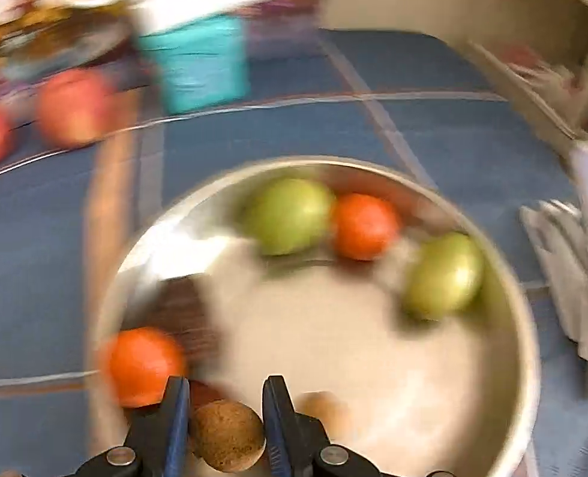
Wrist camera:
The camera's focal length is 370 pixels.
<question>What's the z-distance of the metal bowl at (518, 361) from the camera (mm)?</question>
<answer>164</answer>
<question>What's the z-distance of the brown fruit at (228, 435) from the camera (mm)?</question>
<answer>100</answer>
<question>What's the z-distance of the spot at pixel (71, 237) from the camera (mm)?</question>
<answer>230</answer>
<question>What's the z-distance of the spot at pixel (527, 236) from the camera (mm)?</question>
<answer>248</answer>
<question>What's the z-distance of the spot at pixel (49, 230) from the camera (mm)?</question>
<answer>235</answer>
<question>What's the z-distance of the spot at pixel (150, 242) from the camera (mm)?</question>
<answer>197</answer>
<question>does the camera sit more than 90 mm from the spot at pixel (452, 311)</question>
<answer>Yes</answer>
